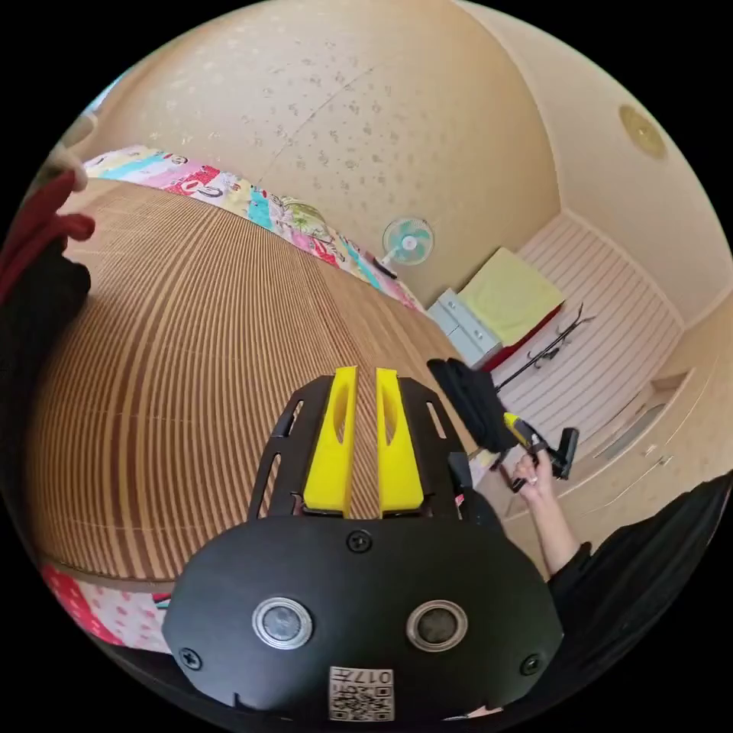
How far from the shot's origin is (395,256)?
1.34 meters

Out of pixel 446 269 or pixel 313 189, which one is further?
pixel 446 269

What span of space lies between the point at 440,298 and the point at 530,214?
1610 mm

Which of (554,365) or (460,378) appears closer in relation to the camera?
(460,378)

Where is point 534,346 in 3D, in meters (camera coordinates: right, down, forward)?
(1.710, -0.296, 1.854)

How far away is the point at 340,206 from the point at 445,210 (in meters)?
0.91

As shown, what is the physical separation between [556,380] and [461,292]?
1.44 m

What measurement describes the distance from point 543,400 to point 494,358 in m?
0.74

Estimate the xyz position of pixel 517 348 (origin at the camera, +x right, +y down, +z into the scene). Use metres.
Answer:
(1.556, -0.276, 1.961)

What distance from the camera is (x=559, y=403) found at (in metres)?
1.75

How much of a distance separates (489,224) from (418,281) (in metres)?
1.00

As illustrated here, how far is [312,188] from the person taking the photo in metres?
0.97

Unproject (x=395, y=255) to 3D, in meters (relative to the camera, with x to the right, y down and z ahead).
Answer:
(0.171, -0.814, 1.332)

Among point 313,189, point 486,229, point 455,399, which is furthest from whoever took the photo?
point 486,229

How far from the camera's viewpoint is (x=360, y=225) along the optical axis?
1.30 metres

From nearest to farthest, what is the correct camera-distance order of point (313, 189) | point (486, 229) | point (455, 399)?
point (455, 399)
point (313, 189)
point (486, 229)

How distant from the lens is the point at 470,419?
56.0cm

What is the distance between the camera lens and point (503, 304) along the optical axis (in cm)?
189.9

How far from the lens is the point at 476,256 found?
6.463 feet

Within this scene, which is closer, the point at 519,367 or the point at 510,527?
the point at 510,527

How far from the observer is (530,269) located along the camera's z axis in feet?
5.62

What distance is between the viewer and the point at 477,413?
1.954ft

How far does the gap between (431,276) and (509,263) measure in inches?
36.93
